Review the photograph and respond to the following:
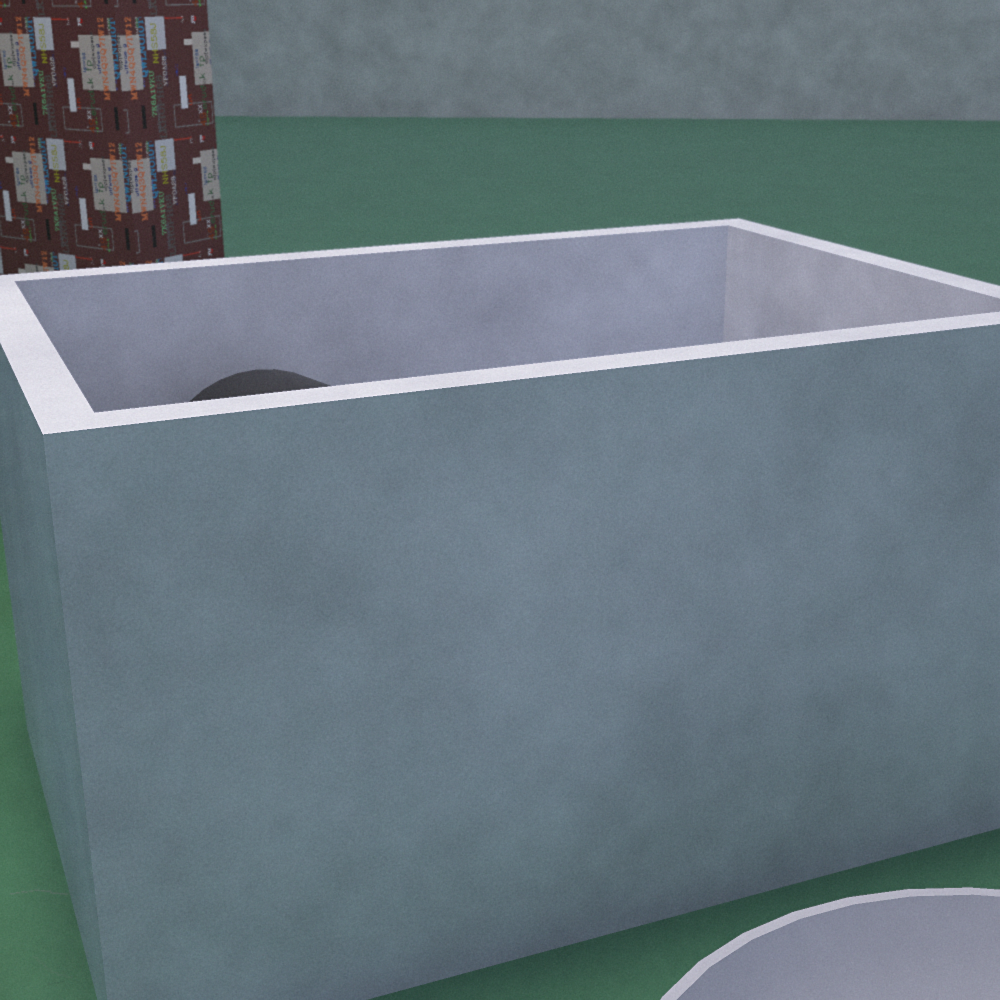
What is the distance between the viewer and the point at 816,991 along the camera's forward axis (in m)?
0.351

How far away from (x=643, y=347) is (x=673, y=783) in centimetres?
22.1

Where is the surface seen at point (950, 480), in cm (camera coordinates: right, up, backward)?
(13.1, 0.6, -43.2)

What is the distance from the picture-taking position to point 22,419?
373 millimetres

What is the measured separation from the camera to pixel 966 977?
1.175 ft

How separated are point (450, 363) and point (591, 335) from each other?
60 mm

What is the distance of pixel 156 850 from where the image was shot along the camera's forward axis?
36.8cm

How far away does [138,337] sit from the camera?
0.515 m

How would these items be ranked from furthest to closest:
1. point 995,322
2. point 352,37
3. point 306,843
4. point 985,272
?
1. point 352,37
2. point 985,272
3. point 995,322
4. point 306,843

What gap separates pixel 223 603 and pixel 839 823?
0.212m

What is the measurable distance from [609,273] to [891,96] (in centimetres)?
249.5

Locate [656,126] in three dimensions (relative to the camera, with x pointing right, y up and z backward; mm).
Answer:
(294, 701, -2790)

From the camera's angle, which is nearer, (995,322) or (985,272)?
(995,322)

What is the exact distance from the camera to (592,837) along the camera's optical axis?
0.421 m

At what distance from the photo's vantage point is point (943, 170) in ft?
6.981

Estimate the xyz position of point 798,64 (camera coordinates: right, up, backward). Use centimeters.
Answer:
(57.7, 84.3, -287.4)

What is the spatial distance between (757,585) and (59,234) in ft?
1.441

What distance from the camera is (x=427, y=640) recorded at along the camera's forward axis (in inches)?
14.95

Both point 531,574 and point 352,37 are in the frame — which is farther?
point 352,37

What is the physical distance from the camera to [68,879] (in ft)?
1.483

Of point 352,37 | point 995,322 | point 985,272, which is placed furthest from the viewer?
point 352,37

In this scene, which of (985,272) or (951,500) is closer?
(951,500)

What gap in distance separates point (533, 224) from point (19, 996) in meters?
1.366
